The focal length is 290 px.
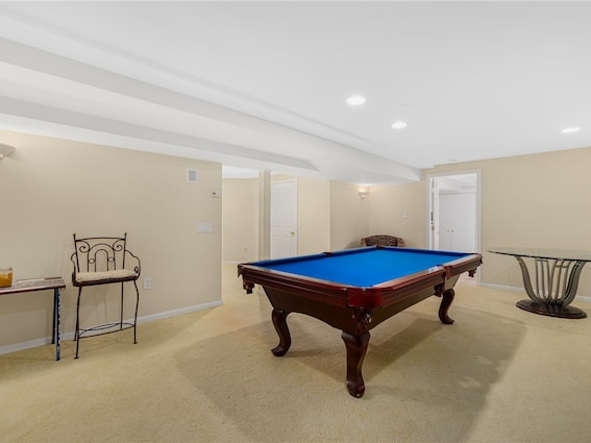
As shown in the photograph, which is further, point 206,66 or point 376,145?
point 376,145

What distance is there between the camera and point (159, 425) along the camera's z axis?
164cm

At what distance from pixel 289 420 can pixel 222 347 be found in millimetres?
1128

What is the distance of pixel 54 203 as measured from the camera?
2.72 meters

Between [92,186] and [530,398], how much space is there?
4.10 meters

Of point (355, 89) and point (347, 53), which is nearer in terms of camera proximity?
point (347, 53)

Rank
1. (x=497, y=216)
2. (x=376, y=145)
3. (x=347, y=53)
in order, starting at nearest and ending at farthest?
(x=347, y=53)
(x=376, y=145)
(x=497, y=216)

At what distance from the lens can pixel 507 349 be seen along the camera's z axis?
2.62m

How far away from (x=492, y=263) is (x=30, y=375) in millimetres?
6023

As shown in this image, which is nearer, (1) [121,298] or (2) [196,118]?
(2) [196,118]

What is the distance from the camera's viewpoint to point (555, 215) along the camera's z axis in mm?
4402

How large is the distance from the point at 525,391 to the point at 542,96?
2.35m

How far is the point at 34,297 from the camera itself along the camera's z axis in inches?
103

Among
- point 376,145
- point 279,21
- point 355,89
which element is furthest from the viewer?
point 376,145

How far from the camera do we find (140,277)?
127 inches

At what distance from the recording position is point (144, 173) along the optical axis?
10.7ft

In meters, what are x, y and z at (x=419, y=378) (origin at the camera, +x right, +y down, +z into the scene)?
(0.93, 1.18, 2.15)

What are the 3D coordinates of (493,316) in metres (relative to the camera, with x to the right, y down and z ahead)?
(2.39, 1.14, 3.48)

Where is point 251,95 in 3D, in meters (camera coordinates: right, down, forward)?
(-0.37, -1.05, 2.37)

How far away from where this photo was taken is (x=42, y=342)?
104 inches

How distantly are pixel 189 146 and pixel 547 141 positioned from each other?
15.1ft

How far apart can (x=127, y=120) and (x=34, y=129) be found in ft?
2.50

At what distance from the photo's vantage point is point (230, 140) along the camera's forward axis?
3269 mm
